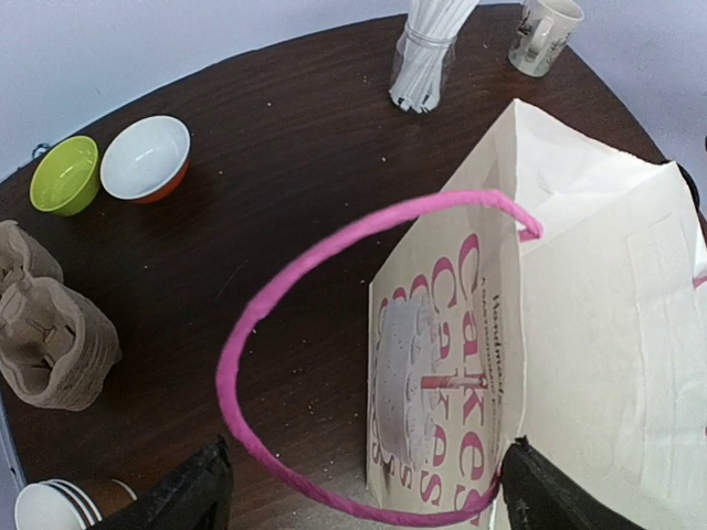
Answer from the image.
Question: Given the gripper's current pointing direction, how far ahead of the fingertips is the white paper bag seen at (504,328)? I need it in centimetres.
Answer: 3.1 cm

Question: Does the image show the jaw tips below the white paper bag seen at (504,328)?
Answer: Yes

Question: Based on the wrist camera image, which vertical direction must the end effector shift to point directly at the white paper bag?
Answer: Up

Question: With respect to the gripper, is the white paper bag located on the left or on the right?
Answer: Right

